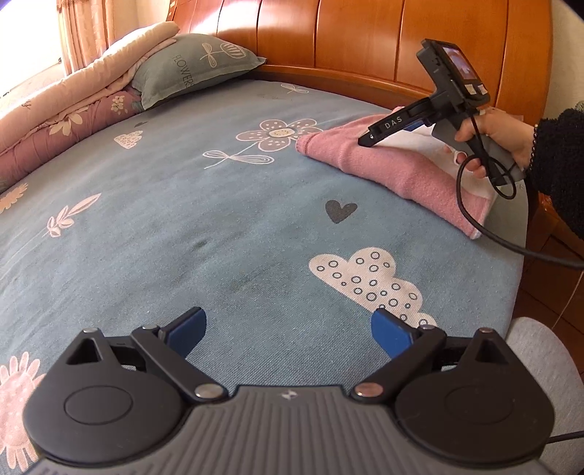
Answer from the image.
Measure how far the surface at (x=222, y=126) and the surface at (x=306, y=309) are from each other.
about 44.0 centimetres

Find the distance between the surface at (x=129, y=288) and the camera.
about 23.4 centimetres

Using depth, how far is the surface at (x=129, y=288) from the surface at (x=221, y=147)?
about 30.0 centimetres

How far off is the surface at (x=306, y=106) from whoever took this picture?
about 58.6 centimetres

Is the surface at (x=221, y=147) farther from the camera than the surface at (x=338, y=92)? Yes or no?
no

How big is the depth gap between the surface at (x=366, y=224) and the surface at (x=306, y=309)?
about 6.6 centimetres

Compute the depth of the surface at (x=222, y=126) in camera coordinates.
about 51.0 centimetres

